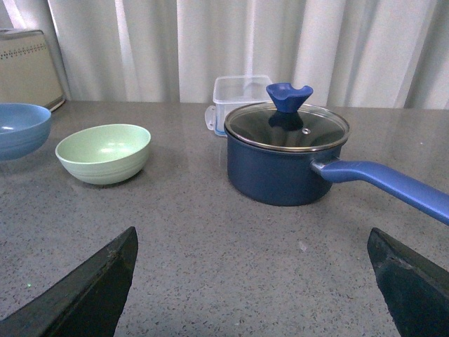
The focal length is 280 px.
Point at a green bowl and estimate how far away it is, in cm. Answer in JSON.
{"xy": [103, 154], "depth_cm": 47.3}
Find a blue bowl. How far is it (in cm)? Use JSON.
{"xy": [27, 133], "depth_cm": 40.7}
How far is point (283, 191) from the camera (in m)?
0.359
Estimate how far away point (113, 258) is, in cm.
8.1
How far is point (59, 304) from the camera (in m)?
0.064
